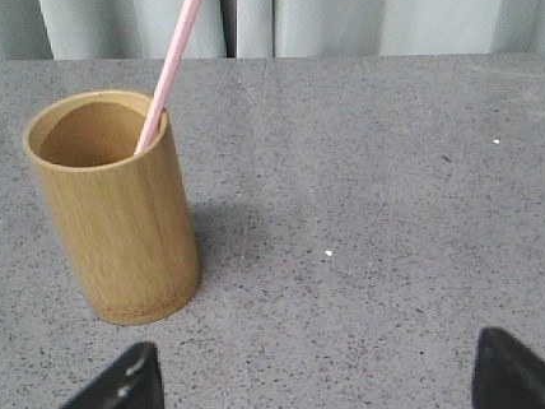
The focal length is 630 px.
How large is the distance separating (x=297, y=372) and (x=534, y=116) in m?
0.355

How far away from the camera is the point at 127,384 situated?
3.77 inches

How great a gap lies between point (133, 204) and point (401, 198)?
0.768ft

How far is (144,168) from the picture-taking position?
34.1 centimetres

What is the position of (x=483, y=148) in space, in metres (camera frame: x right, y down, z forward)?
(0.186, -0.049, 0.543)

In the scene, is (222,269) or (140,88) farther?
(140,88)

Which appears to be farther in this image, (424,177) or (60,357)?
(424,177)

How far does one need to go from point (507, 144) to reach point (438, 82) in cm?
11.9

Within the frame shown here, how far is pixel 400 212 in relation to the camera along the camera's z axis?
0.485 metres

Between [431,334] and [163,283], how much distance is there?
0.566 feet

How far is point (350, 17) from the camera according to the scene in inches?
26.91

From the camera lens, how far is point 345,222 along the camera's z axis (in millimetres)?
480

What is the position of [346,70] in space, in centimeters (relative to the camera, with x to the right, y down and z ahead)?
(7.9, -14.1, 65.9)

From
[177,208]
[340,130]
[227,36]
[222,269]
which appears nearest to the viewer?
[177,208]

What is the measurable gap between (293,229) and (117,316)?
14.3cm

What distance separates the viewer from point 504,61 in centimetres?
65.6

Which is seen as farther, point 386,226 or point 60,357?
point 386,226

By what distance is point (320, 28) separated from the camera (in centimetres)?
67.9

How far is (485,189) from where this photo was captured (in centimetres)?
50.1

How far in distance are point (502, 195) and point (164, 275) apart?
27.5cm

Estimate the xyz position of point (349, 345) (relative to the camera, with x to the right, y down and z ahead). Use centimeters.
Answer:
(4.9, 8.9, 39.3)

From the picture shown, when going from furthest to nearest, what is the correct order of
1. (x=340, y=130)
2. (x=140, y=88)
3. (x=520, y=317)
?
(x=140, y=88) > (x=340, y=130) > (x=520, y=317)

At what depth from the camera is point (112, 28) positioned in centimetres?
71.2
